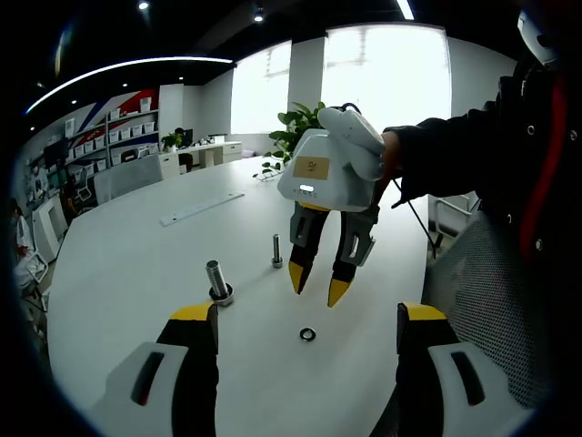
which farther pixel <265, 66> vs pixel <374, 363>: pixel <265, 66>
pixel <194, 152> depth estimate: 319.4 centimeters
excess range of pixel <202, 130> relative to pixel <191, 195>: 386.5 centimeters
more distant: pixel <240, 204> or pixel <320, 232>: pixel <240, 204>
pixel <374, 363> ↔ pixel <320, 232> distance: 17.1 centimeters
